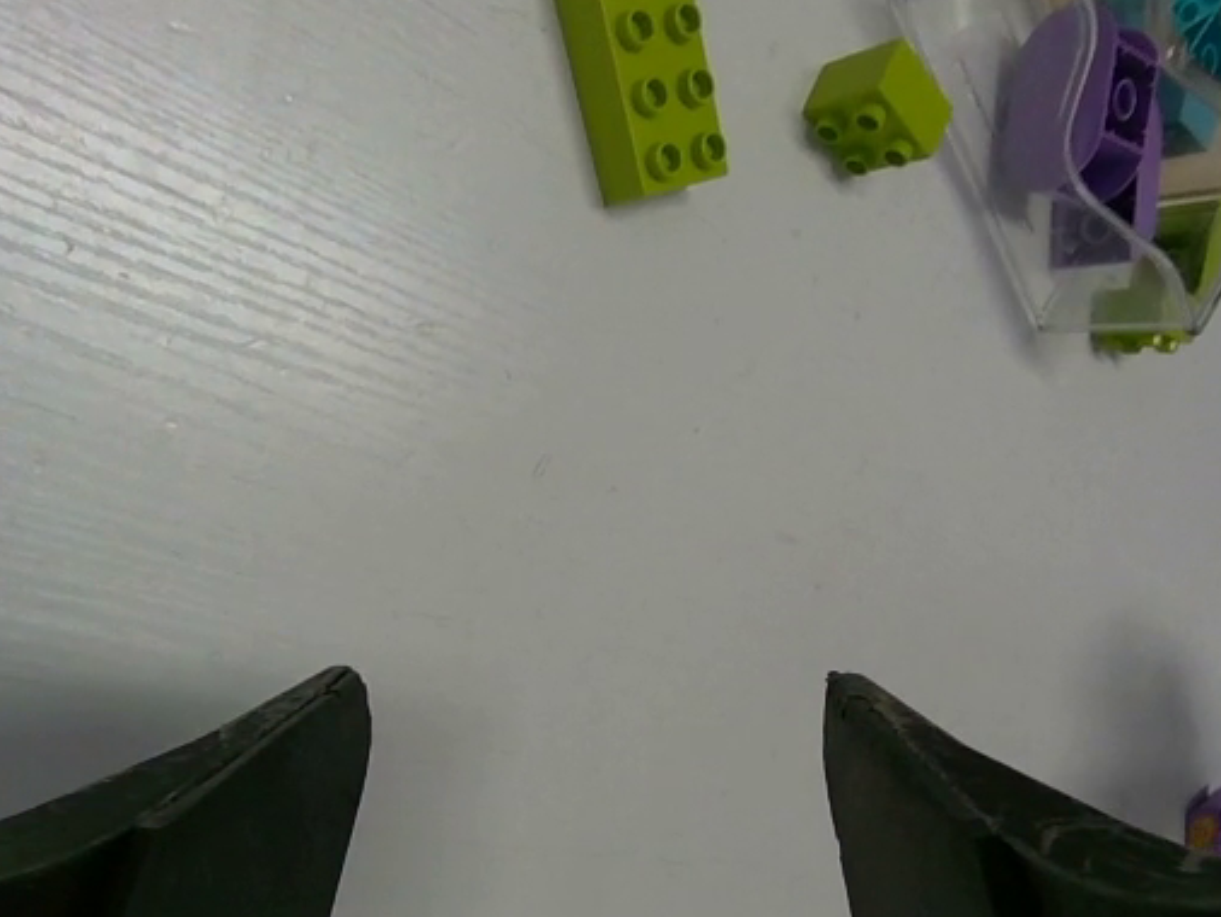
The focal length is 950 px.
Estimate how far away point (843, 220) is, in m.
0.32
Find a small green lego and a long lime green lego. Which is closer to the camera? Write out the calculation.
Small green lego: pixel (877, 112), depth ≈ 28.5 cm
Long lime green lego: pixel (635, 47), depth ≈ 23.9 cm
Depths: 23.9 < 28.5
Closer: long lime green lego
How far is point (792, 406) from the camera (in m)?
0.32
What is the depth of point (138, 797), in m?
0.09
